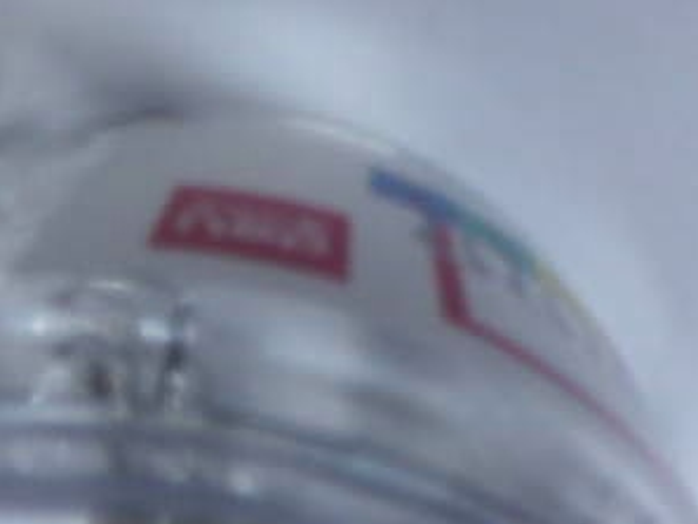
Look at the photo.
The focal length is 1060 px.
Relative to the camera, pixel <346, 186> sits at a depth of 10.1 centimetres.
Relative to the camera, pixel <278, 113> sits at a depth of 10.5 centimetres.
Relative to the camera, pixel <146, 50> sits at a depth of 10.3 centimetres.
